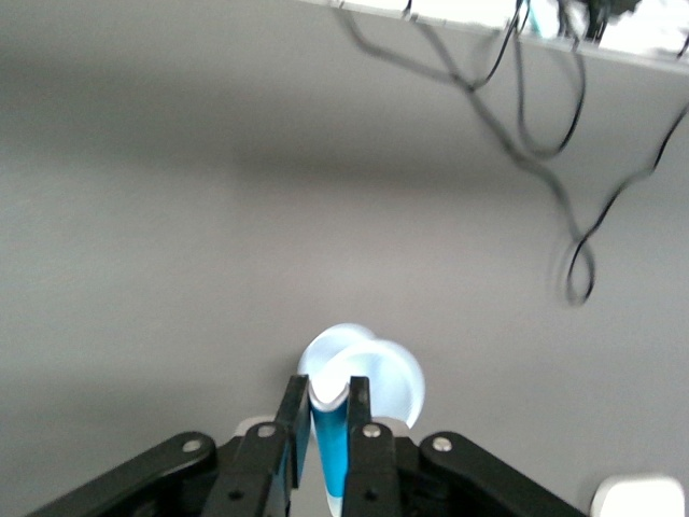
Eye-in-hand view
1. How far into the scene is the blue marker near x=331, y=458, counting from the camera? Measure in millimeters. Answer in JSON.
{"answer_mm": 161}
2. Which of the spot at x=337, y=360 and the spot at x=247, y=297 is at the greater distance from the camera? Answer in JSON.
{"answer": "spot at x=247, y=297"}
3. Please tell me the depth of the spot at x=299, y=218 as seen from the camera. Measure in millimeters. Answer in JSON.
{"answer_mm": 419}
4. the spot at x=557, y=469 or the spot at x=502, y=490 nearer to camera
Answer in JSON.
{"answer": "spot at x=502, y=490"}
